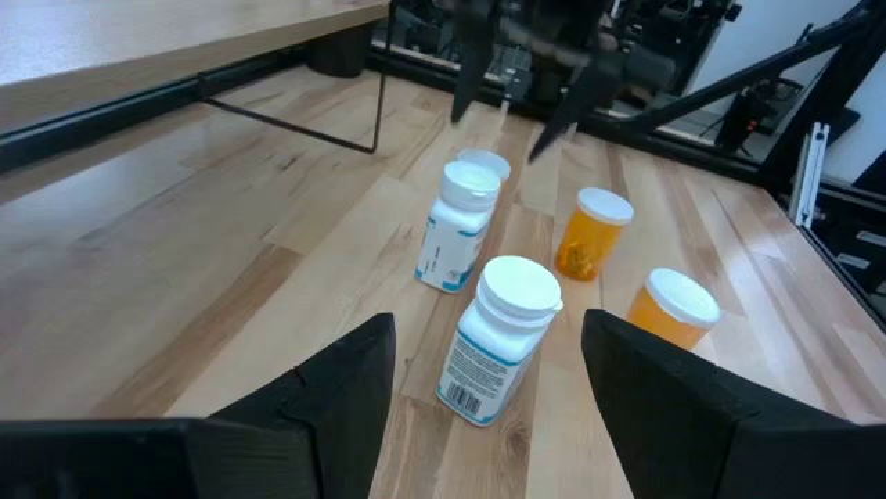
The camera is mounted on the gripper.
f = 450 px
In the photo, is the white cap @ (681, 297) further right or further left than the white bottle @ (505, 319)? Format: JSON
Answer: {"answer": "right"}
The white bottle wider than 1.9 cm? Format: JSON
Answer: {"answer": true}
